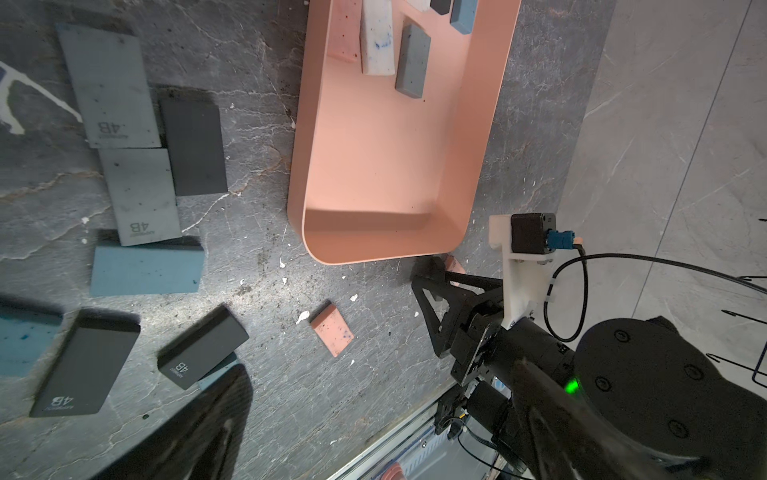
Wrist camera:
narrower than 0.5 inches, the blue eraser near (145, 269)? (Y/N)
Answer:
N.
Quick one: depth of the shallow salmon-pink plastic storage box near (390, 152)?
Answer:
9.2 inches.
